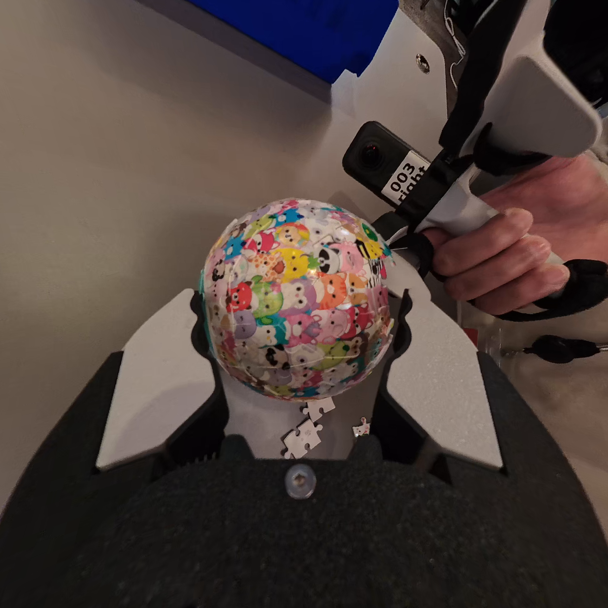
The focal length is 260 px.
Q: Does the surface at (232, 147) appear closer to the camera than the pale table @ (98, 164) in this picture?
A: no
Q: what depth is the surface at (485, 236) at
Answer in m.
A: 0.151
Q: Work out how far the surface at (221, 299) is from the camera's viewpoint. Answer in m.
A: 0.120
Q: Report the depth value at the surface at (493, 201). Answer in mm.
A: 177
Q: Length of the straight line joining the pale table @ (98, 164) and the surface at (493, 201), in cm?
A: 28.7
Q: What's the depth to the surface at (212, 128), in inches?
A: 9.4
